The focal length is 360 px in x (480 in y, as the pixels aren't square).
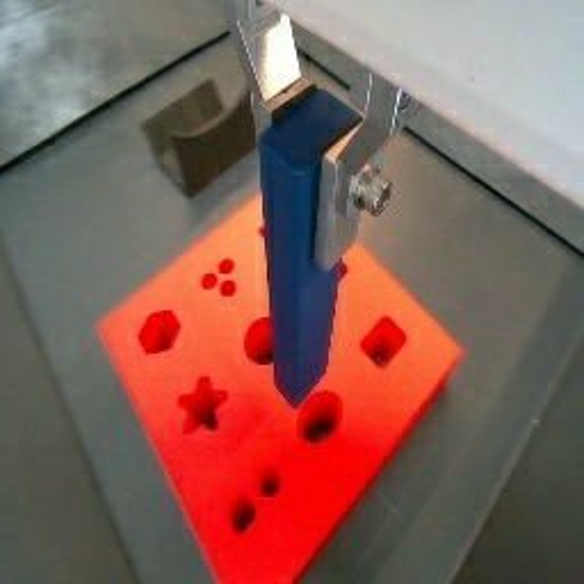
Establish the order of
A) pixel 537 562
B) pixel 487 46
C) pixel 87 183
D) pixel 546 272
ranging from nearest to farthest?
pixel 487 46
pixel 537 562
pixel 546 272
pixel 87 183

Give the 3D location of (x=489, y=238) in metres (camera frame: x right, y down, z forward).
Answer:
(0.239, -0.049, 0.415)

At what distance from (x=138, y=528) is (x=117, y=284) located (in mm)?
204

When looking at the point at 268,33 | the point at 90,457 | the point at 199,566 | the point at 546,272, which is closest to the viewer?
the point at 268,33

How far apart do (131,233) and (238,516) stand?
0.297 meters

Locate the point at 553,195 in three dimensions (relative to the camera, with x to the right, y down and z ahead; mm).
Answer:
(312, -87, 412)

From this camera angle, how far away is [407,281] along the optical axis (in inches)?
15.44

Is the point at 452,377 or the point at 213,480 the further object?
the point at 452,377

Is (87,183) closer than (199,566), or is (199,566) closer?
(199,566)

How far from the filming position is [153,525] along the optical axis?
29.3 cm

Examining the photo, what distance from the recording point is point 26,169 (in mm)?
504

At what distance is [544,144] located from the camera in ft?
0.213

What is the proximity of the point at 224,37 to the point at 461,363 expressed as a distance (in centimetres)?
57.5

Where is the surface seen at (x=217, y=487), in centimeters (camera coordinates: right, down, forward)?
(-4.9, 10.5, 25.8)

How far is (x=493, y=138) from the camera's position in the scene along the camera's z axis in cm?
7.2

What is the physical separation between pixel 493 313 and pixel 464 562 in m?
0.188

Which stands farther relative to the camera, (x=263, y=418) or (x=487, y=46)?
(x=263, y=418)

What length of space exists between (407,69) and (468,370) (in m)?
0.320

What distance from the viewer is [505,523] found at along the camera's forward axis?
26.6 cm

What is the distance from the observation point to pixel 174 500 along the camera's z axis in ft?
0.989

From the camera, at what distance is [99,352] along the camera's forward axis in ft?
1.209

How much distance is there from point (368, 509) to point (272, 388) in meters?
0.109

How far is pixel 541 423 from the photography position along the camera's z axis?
311mm
